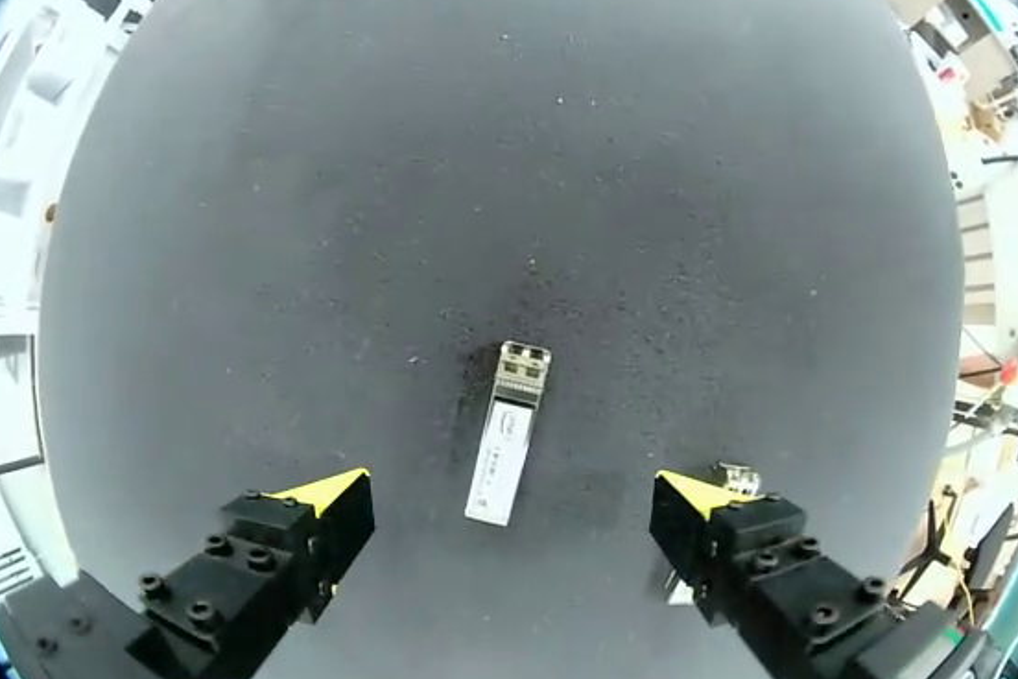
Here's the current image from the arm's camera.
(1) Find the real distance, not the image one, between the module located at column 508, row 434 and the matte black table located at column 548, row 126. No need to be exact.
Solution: about 0.10 m
